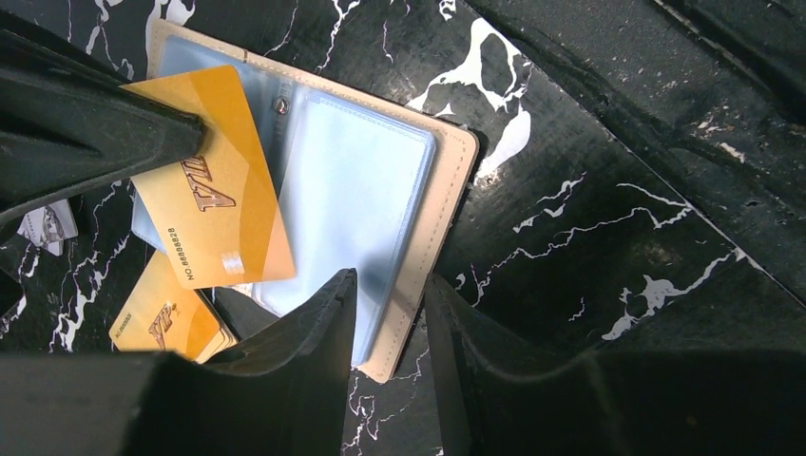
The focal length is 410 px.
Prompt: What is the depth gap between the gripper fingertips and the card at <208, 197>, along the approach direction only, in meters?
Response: 0.030

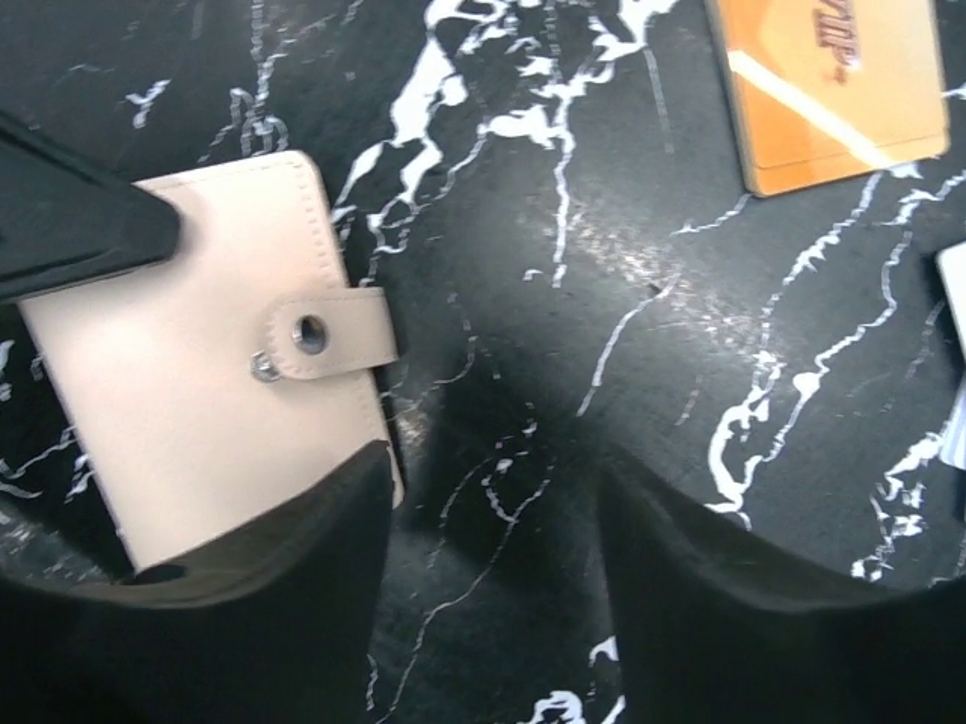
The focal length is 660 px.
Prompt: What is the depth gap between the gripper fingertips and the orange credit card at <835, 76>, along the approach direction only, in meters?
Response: 0.096

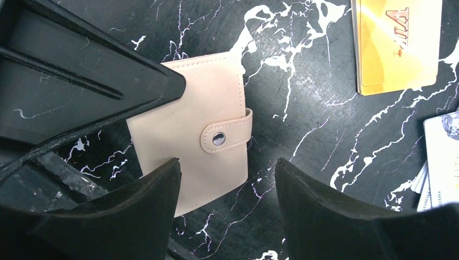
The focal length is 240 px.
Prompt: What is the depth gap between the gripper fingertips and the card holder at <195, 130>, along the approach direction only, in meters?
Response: 0.017

